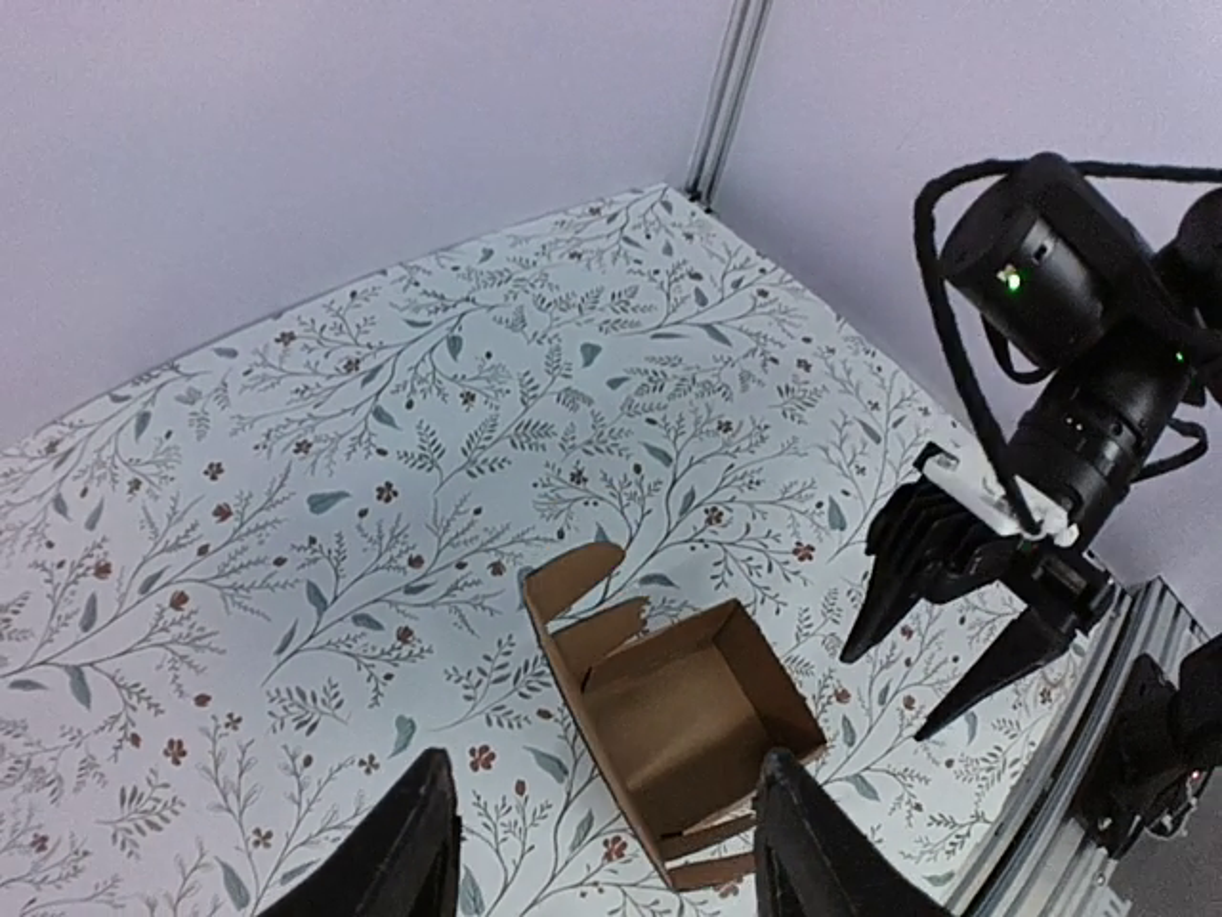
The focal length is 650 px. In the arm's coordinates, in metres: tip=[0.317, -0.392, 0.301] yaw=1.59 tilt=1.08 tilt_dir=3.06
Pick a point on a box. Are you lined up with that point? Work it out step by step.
Box: at (680, 707)
Spot straight below the gripper: (514, 841)
Error right in the picture ≈ 0.102 m
Error up in the picture ≈ 0.087 m
Picture right, in the arm's axes = (cos(yaw), sin(yaw)) = (cos(1.59), sin(1.59)) = (-0.019, 1.000)
Picture up, in the arm's axes = (-sin(yaw), cos(yaw)) = (-1.000, -0.019)
Move = error right × picture right + error up × picture up = 0.102 × (-0.019, 1.000) + 0.087 × (-1.000, -0.019) = (-0.089, 0.100) m
Goal = tip + move = (0.317, -0.392) + (-0.089, 0.100) = (0.228, -0.292) m
Distance to move = √((-0.089)² + 0.100²) = 0.134 m
Lined up (within 0.02 m)? 0.134 ≥ 0.02, so no
